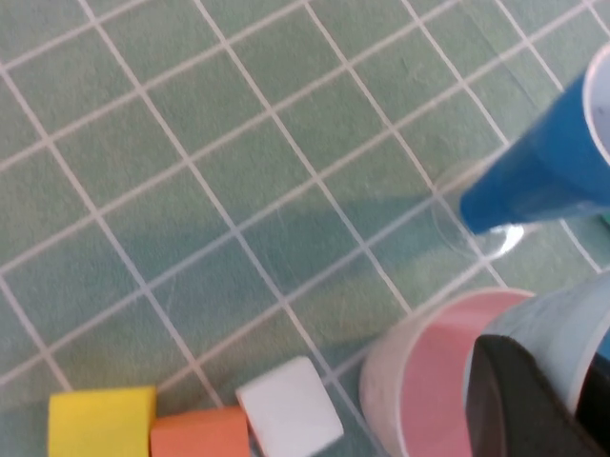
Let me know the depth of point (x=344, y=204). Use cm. In camera coordinates, point (x=344, y=204) has a depth of 29.7 centimeters.
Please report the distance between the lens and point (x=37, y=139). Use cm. Relative to the camera, point (x=37, y=139) sits at a depth of 27.5 centimeters.
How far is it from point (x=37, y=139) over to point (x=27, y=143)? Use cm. The segment joining point (x=37, y=139) and point (x=27, y=143) has a length of 0.5 centimeters.
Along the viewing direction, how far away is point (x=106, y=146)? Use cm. Point (x=106, y=146) lies at roughly 28.1 centimeters from the camera.
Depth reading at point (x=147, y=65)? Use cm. The camera's distance to point (x=147, y=65) comes out to 29.4 centimeters.
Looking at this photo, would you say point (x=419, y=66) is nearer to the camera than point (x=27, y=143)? no
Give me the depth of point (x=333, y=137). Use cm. The estimated depth of point (x=333, y=137) from the camera is 30.5 centimeters.
